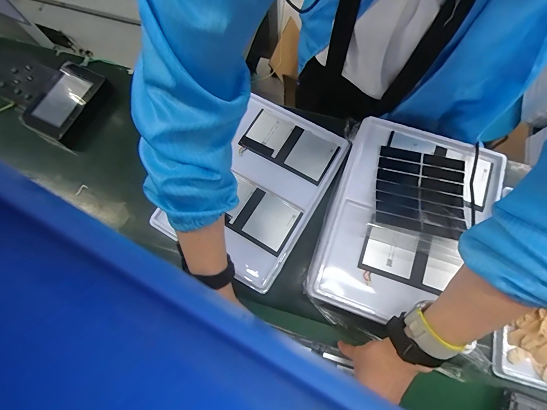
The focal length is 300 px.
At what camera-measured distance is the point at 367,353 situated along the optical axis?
0.402 m

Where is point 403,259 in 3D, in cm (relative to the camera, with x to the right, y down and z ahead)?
(20.1, 8.4, 46.6)

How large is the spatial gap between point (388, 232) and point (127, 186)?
0.514 metres

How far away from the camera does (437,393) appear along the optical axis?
20.82 inches

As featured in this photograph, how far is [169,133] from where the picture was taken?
0.949 ft

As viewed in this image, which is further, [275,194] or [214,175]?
[275,194]

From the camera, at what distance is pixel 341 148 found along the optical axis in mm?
573

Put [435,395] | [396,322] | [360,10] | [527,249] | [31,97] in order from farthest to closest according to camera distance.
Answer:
[31,97] > [435,395] > [360,10] > [396,322] > [527,249]

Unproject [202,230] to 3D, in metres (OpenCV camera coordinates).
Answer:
(-0.084, 0.030, 0.356)

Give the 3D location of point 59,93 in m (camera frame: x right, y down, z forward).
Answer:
(-0.470, -0.245, 0.661)

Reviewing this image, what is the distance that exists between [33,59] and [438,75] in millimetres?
833

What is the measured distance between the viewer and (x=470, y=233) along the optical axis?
1.045 ft

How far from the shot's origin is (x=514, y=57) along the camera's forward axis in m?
0.420

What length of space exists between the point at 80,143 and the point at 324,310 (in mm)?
598

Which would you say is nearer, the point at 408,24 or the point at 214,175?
the point at 214,175

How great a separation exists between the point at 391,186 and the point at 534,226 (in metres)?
0.251

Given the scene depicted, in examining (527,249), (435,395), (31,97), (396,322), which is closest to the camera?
(527,249)

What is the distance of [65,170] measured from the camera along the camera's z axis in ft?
2.011

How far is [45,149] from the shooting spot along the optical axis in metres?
0.647

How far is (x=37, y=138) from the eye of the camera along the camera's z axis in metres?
0.650

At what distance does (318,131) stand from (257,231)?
230mm

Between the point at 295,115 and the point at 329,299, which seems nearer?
the point at 329,299

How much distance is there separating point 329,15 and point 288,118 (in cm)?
18.9
